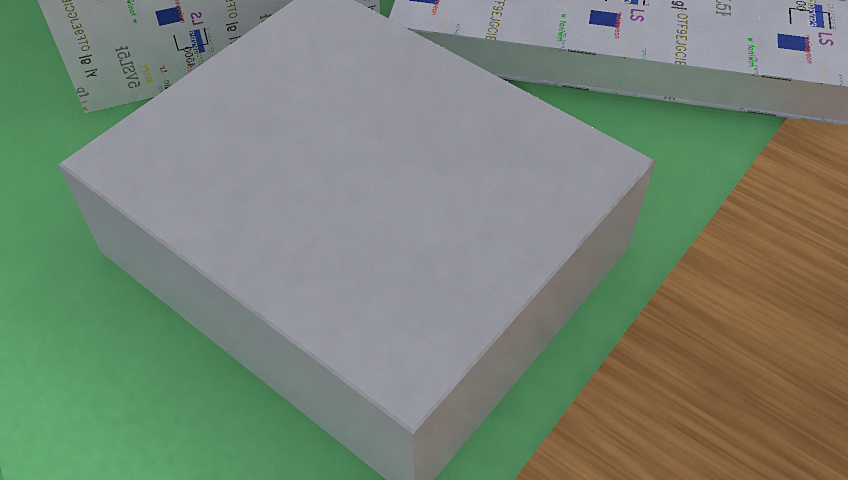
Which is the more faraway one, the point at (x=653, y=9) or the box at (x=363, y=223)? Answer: The point at (x=653, y=9)
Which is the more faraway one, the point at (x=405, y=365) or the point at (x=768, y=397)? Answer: The point at (x=768, y=397)
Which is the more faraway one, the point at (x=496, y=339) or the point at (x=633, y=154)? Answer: The point at (x=633, y=154)
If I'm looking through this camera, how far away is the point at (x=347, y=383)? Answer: 24 centimeters
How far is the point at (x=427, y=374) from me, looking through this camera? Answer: 24 centimeters
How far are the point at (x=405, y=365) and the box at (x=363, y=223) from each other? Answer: 5 centimeters
